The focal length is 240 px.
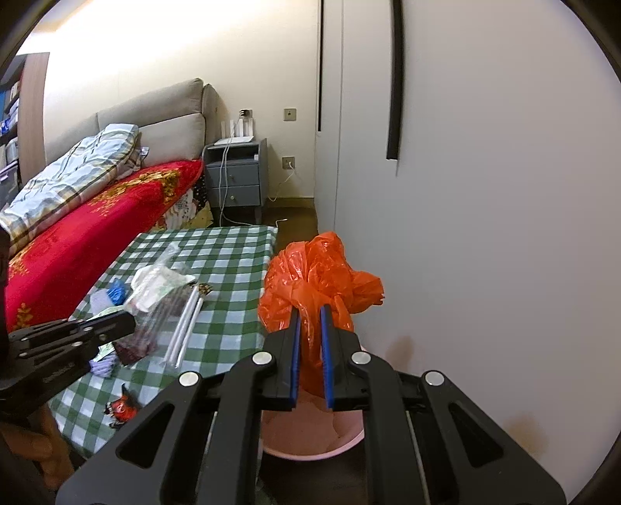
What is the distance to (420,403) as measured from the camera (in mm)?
63

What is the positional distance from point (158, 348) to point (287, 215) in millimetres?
1357

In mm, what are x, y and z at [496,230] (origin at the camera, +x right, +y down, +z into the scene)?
(132, -18, 129)

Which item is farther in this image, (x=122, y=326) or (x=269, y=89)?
(x=269, y=89)

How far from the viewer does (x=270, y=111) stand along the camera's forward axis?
4.485ft

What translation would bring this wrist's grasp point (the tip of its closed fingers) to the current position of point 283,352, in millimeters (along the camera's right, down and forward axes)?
(-11, 1, -42)

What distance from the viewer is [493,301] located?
132 mm

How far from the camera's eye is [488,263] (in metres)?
0.140

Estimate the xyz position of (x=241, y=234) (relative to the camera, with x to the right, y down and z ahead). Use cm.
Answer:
(-19.7, -5.9, 66.3)

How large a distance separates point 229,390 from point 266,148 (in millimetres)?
1585

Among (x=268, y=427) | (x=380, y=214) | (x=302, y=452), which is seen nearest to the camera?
(x=302, y=452)

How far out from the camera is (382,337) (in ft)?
1.179

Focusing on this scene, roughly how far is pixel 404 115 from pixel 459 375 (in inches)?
11.52

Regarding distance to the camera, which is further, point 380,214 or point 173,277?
point 173,277

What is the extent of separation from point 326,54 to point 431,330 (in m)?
1.078

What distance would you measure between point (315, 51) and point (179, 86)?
90.9cm

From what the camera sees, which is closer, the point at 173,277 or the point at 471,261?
the point at 471,261

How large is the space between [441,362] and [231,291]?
39.4cm

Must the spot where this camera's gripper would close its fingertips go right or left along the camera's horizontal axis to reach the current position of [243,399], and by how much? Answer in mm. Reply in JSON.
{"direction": "left", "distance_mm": 21}

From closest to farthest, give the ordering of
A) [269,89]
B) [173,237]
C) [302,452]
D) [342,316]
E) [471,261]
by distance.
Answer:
[342,316]
[471,261]
[302,452]
[173,237]
[269,89]

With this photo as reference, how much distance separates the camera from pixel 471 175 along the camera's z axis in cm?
15.1

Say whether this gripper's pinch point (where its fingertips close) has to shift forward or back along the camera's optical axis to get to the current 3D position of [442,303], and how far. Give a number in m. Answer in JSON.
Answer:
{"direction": "forward", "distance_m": 0.072}

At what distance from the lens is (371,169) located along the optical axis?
1.300 feet

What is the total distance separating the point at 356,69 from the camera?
0.404 metres

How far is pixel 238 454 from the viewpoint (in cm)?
4.1

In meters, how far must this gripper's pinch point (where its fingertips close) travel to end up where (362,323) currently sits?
0.380

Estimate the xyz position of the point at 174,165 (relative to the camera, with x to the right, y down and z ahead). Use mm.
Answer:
(-729, -484, 1063)
